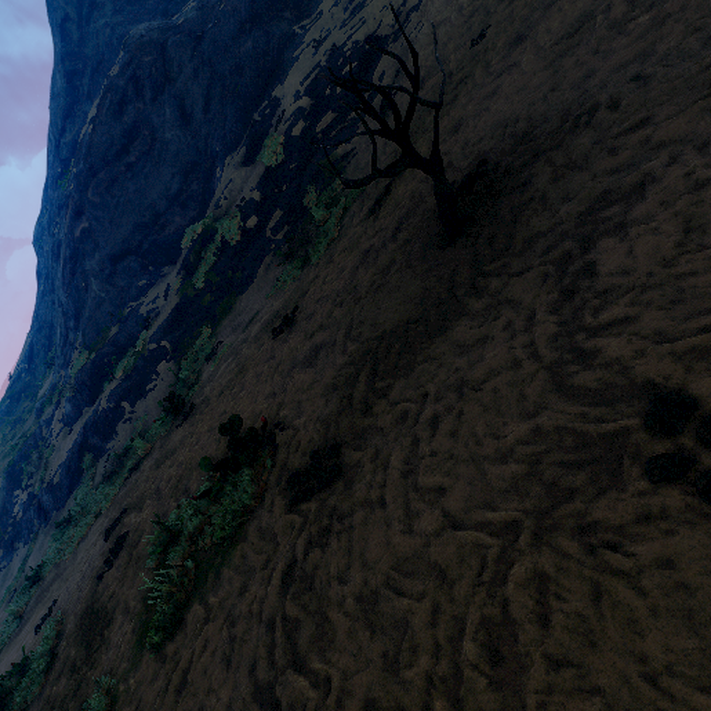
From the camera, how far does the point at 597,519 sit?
1893mm

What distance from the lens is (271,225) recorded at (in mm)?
13531

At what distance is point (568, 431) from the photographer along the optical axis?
89.0 inches

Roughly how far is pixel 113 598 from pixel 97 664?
124 centimetres

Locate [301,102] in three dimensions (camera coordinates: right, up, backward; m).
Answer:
(-1.64, 7.55, -13.62)

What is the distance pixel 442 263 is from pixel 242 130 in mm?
15942

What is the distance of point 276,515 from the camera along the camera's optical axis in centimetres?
405

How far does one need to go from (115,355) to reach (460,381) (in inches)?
774

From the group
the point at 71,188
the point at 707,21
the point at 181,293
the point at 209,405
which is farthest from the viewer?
the point at 71,188

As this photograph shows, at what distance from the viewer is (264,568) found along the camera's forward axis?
12.2 feet

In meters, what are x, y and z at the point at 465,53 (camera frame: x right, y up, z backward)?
(1.98, 5.45, -8.34)

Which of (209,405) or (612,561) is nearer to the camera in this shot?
(612,561)

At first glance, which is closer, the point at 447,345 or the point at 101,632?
the point at 447,345

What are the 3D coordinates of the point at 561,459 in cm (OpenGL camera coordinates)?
(102, -52, -221)

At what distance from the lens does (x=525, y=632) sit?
5.90ft

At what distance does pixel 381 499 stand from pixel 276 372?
4.25m

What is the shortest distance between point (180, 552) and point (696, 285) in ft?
17.9

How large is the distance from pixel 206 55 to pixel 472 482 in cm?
2264

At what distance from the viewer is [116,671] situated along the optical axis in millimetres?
4764

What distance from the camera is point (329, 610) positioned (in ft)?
9.13

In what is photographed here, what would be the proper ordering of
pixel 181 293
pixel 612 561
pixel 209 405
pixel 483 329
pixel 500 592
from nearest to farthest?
pixel 612 561 → pixel 500 592 → pixel 483 329 → pixel 209 405 → pixel 181 293

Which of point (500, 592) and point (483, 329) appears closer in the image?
point (500, 592)

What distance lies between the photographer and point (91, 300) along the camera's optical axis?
21.8 m
